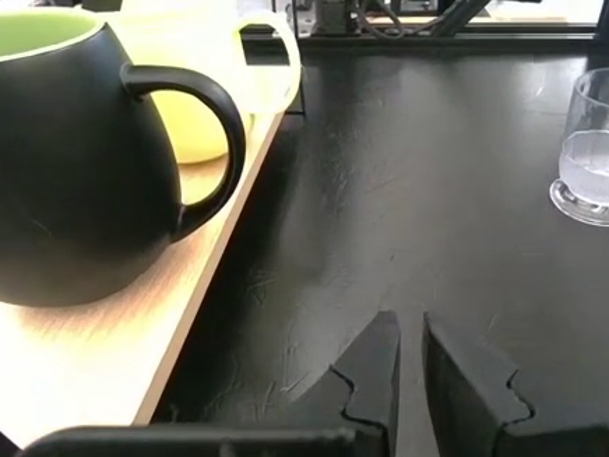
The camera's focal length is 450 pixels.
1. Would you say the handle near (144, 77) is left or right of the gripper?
Left.
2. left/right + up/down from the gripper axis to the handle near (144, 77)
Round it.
It's 10 centimeters left and 6 centimeters up in the gripper's frame.
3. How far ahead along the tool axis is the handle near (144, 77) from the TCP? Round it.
Around 9 centimeters forward.
